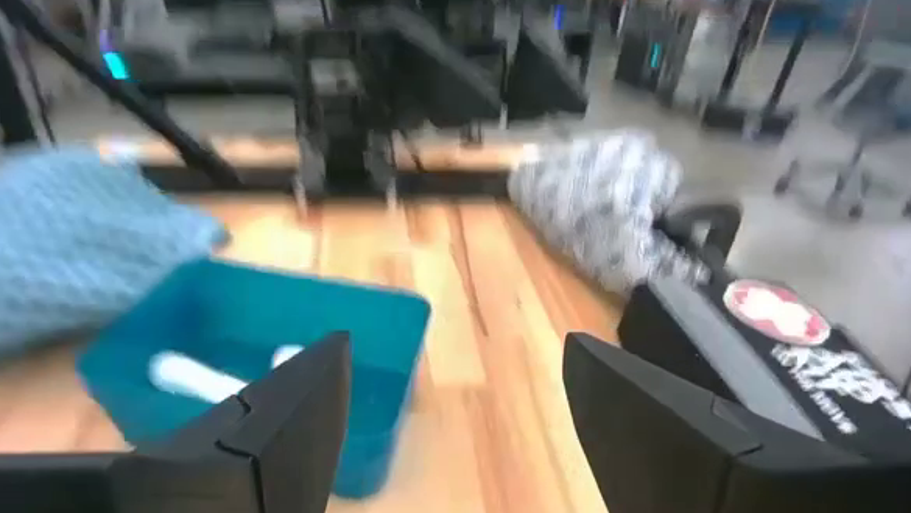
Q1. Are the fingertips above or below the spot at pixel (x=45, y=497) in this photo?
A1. The fingertips appear above the spot at pixel (x=45, y=497) in the photo.

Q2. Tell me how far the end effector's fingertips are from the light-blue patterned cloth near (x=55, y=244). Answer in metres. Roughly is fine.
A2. Estimated at 0.36 m.

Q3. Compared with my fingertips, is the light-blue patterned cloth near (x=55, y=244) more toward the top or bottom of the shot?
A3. The light-blue patterned cloth near (x=55, y=244) is closer to the top edge than the fingertips.

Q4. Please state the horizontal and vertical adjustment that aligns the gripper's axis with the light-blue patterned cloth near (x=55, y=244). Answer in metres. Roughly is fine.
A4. The gripper should go 0.27 m left and 0.06 m down.

